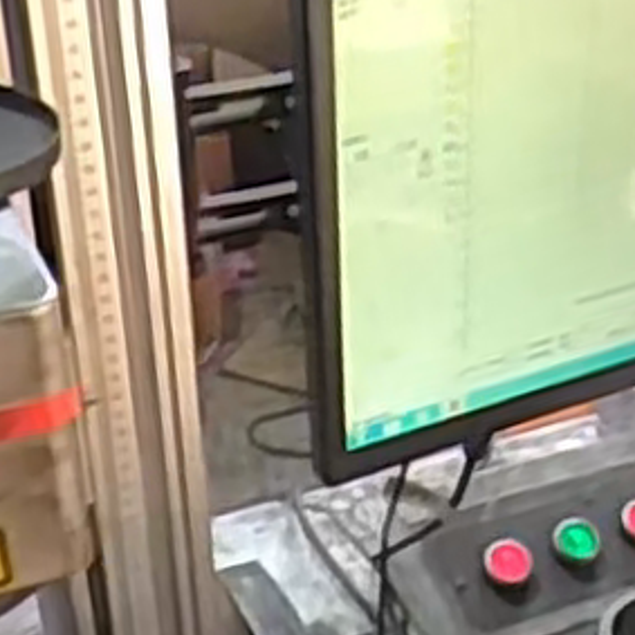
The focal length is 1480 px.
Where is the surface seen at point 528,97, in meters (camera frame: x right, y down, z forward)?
(0.096, -0.099, 0.675)

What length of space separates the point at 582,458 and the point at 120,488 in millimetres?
406

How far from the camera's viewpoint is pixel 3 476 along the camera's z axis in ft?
1.397

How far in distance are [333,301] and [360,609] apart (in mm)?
331

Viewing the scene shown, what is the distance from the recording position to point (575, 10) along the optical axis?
26.25 inches

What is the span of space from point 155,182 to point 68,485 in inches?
8.76

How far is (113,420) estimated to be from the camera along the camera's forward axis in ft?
2.241

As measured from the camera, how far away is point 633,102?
70.6 centimetres

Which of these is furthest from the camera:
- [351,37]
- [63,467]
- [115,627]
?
[115,627]

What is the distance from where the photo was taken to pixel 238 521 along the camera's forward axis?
1049 mm

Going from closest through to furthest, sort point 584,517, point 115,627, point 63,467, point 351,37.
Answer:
point 63,467 → point 351,37 → point 115,627 → point 584,517

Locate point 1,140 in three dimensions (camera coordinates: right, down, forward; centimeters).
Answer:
(-9.8, -5.5, 48.2)

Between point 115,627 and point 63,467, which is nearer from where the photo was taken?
point 63,467

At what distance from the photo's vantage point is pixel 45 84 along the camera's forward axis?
0.591 meters

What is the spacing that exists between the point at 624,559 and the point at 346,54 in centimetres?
43.5

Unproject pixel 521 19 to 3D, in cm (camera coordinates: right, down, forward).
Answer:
(8.9, -13.0, 65.4)

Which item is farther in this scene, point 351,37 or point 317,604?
point 317,604

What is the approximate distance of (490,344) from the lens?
733 mm

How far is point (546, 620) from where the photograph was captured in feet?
2.940

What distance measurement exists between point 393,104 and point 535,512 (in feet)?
1.236

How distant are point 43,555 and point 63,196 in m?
0.213

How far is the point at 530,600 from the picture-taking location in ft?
2.956
